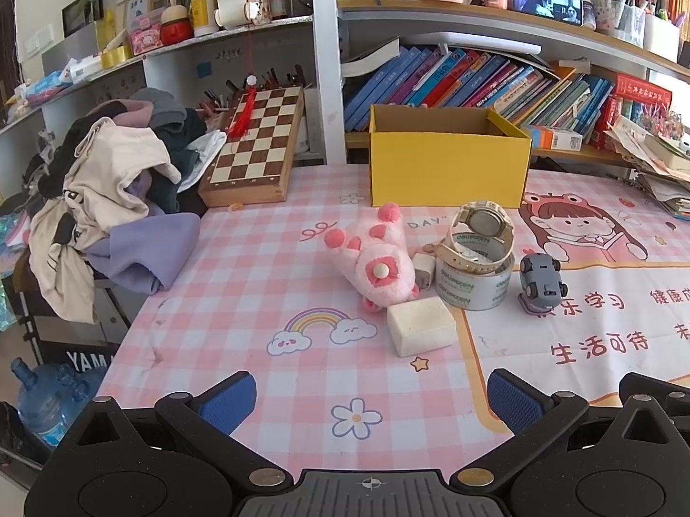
Does the pink plush toy have to move farther from or closer to the camera to get to the yellow box @ (447, 164)?
farther
Is the measured width of the white block @ (421, 325) above 0.04 m? Reply YES or NO.
YES
Toward which side of the image, left or right, must the tape roll move to be horizontally centred?
left
